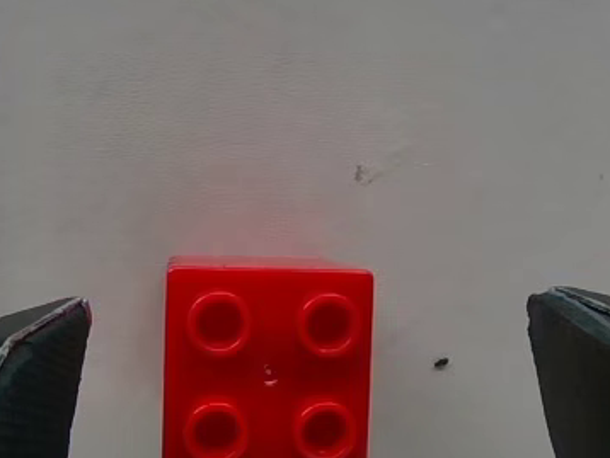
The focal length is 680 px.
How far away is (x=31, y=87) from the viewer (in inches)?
4.68

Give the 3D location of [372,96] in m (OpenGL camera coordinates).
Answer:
(0.013, 0.026, -0.132)

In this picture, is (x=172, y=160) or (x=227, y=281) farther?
(x=172, y=160)

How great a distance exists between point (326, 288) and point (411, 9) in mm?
61

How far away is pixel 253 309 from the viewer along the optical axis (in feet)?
0.336

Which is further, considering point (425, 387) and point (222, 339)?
point (425, 387)

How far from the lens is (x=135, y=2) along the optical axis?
122mm

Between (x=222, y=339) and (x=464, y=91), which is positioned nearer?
(x=222, y=339)

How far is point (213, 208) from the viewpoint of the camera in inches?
4.93

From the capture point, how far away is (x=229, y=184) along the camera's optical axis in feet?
0.414

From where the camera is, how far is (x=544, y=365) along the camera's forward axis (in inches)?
3.93

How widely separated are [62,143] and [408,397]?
3.09 inches

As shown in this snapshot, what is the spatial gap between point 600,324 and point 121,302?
0.259 feet

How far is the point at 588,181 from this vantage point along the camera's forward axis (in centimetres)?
14.2

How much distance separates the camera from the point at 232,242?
127 millimetres

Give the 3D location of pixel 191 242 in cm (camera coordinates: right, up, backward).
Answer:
(-2.1, -0.3, -12.5)

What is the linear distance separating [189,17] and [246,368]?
65 millimetres

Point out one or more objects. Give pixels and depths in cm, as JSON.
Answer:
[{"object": "red cube", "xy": [268, 366], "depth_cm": 10.2}]
